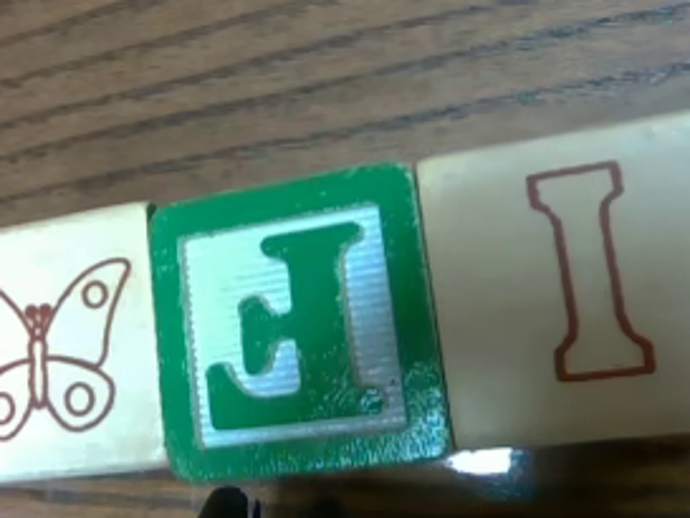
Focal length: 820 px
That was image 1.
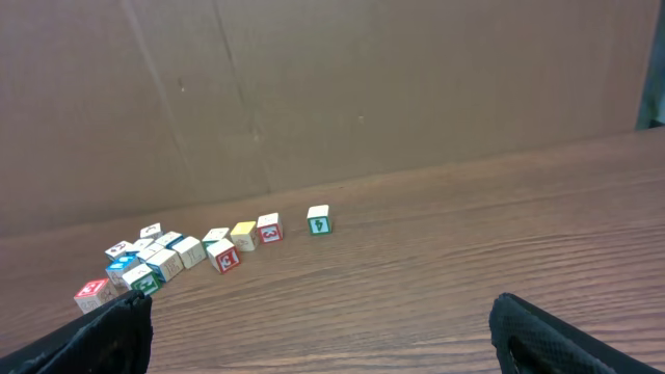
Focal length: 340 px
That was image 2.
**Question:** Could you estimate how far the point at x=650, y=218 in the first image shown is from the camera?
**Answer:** 7.7 centimeters

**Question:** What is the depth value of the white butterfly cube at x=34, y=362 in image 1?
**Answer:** 9.2 centimeters

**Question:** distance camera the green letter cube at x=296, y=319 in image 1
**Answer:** 8.4 centimeters

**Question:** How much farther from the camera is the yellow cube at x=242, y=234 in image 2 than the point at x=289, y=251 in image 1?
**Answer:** 38.4 centimeters

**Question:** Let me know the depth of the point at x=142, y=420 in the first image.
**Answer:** 8.8 centimeters

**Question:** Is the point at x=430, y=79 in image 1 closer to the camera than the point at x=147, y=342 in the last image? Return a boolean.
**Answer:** false

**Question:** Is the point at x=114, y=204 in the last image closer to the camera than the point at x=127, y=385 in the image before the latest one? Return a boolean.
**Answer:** false

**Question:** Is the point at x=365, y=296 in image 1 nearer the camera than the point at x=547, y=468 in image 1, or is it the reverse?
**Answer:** the point at x=365, y=296 in image 1

